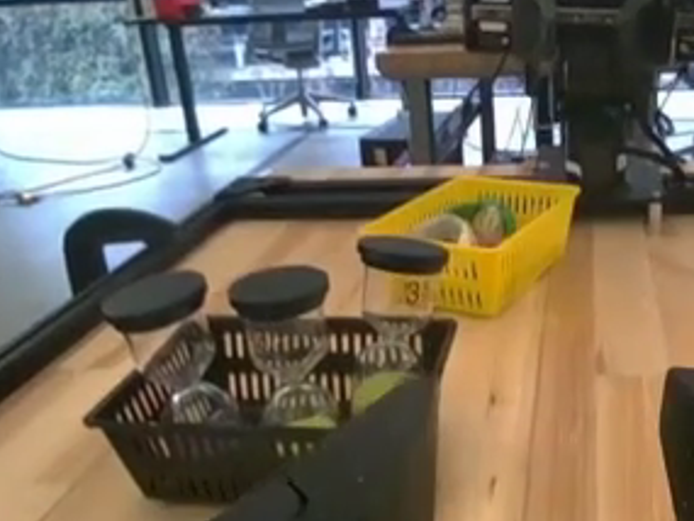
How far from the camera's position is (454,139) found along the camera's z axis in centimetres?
271.3

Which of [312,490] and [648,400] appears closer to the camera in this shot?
[312,490]

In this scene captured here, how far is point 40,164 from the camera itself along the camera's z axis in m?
4.70

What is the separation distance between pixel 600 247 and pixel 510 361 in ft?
0.67

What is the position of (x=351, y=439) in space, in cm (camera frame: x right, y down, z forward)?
(0.1, 1.9, 8.3)

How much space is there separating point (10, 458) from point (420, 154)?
71.06 inches

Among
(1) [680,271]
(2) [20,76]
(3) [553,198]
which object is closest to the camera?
(1) [680,271]

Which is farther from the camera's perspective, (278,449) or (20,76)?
(20,76)

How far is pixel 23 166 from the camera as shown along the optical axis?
183.62 inches

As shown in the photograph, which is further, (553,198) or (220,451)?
(553,198)

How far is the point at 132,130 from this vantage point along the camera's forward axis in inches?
204.07

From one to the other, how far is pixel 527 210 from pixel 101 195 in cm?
368.2

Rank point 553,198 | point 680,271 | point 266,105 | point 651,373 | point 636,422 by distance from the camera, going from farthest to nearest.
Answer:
point 266,105 > point 553,198 > point 680,271 > point 651,373 > point 636,422

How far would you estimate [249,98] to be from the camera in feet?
16.49

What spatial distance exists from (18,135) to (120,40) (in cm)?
86.3

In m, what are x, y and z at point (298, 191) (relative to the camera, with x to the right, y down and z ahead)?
(-0.048, -0.073, 0.859)

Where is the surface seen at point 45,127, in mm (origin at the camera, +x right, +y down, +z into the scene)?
(-1842, -826, 5310)

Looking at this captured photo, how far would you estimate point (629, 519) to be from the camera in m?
0.34

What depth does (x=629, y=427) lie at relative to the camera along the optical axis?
0.40 m

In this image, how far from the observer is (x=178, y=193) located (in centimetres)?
392.9

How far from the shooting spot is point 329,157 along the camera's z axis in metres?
4.12

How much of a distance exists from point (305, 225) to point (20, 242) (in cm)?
315.4

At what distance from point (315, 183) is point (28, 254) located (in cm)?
292.6
